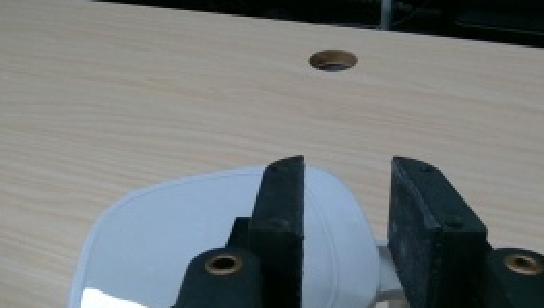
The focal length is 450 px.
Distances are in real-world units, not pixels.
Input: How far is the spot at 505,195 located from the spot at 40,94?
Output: approx. 424 millimeters
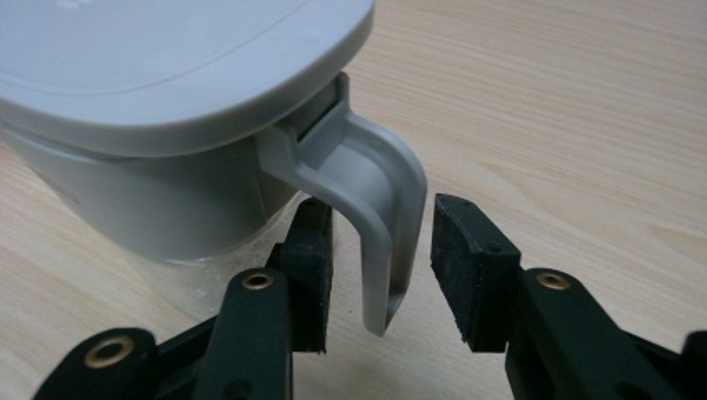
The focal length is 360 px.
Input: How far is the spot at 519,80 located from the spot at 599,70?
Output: approx. 65 millimeters
